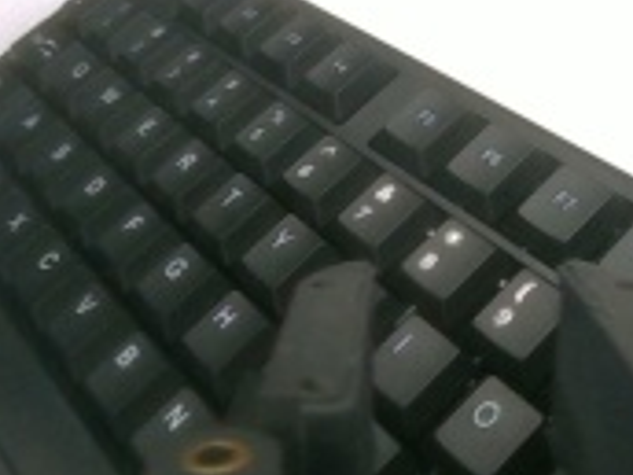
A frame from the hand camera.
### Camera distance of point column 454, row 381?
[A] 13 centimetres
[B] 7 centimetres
[A]

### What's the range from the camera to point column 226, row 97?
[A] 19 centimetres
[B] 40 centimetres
[A]

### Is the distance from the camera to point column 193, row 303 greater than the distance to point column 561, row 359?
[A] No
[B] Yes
[B]

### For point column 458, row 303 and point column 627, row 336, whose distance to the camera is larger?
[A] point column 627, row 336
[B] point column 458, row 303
[B]

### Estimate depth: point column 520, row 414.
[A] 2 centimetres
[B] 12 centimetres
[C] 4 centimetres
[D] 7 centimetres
[B]

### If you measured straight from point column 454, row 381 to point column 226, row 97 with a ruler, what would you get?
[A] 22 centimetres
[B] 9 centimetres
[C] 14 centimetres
[B]

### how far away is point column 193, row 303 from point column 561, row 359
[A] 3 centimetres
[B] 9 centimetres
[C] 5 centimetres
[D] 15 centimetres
[B]

